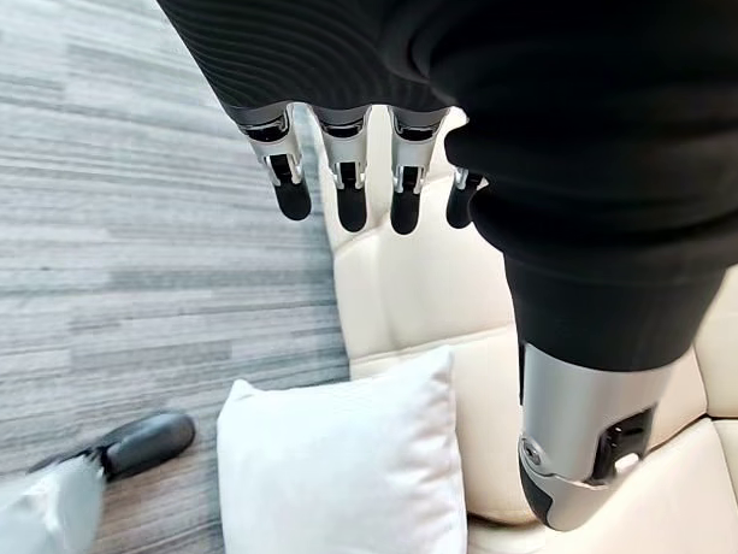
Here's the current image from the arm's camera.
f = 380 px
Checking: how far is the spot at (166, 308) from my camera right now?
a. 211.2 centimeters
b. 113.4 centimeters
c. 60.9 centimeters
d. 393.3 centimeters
c

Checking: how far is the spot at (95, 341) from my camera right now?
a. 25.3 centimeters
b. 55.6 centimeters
b

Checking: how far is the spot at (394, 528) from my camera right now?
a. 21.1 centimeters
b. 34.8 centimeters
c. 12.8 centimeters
b

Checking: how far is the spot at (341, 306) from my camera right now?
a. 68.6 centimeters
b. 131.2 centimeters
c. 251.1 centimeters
a

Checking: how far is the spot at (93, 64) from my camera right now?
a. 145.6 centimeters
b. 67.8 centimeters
b

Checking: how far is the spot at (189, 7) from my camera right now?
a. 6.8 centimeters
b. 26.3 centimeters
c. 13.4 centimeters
a

